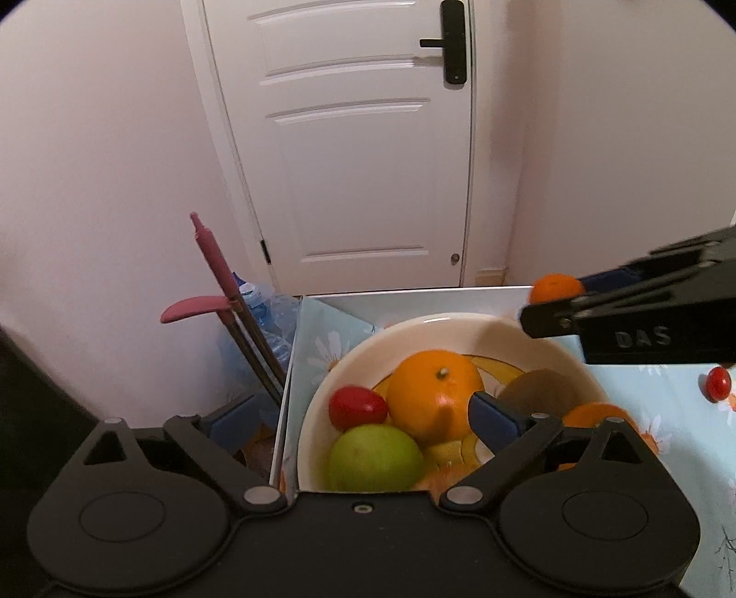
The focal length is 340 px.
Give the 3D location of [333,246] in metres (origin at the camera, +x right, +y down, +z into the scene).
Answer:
(-0.119, -0.276, 1.301)

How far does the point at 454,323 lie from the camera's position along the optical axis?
0.253 meters

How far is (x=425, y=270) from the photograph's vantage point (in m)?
1.375

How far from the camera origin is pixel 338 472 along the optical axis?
0.554ft

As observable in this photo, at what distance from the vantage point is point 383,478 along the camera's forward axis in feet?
0.526

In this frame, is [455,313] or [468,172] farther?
[468,172]

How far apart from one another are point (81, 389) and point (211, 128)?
88.3cm

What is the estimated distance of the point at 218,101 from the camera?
0.857m

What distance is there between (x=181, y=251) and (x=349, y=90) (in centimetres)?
67.7

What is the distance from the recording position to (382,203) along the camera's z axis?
3.797 feet

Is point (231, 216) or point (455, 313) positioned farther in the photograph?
point (231, 216)

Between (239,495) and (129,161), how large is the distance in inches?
32.36

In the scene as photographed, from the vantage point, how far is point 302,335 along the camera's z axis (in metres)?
0.241

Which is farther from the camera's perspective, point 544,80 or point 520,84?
point 520,84

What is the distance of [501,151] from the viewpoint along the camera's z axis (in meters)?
0.981

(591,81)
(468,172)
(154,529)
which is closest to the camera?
(154,529)

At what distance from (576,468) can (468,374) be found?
0.463 ft

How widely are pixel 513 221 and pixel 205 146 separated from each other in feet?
3.690

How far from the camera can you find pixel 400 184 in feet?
3.601

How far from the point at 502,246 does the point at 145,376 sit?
1.285 m

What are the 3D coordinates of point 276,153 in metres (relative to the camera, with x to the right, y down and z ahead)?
(-0.289, -0.545, 1.018)

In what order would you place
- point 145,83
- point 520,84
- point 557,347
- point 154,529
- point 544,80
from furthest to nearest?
point 520,84, point 544,80, point 145,83, point 557,347, point 154,529

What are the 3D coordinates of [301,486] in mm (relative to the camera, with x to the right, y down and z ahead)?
(-35, 94, 174)
